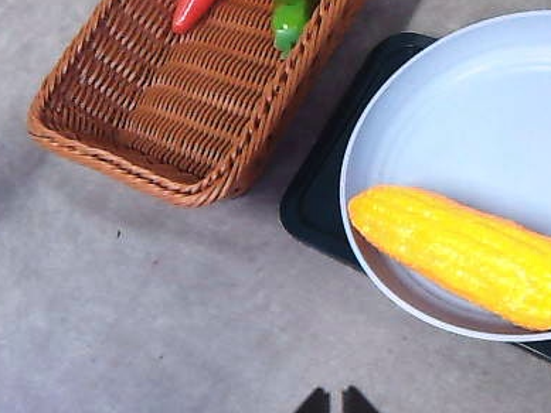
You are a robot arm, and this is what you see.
Depth to point (310, 337), please.
0.374 metres.

Figure out whether point (298, 171) or the orange-yellow corn at (470, 256) is nearer the camera.
The orange-yellow corn at (470, 256).

Measure the straight-line distance from point (310, 337) to the light-blue plate at (548, 101).
0.197 metres.

Which is at less depth: the light-blue plate at (548, 101) or the brown wicker basket at (153, 113)?
The light-blue plate.

From the camera, how far is point (210, 201)?
0.379 metres.

distance camera point (269, 72)
0.464 metres.

What's the camera's distance to point (288, 4)?
0.441 metres.

I'd like the distance from the camera to point (102, 367).
0.426 metres.

